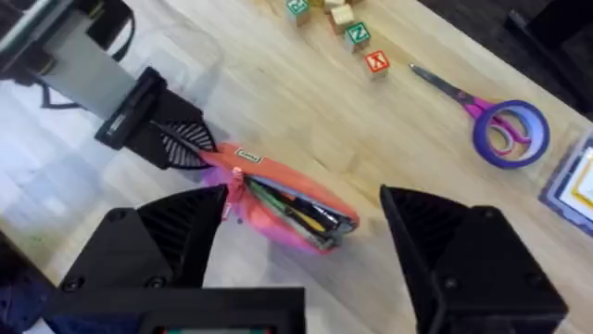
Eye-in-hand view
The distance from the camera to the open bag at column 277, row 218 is 426 millimetres.
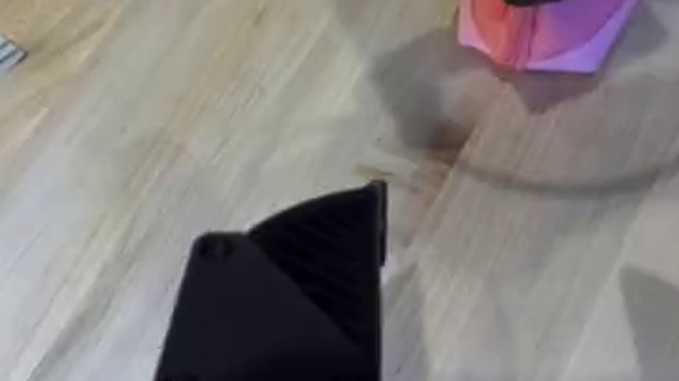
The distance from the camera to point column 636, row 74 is 345 millimetres.
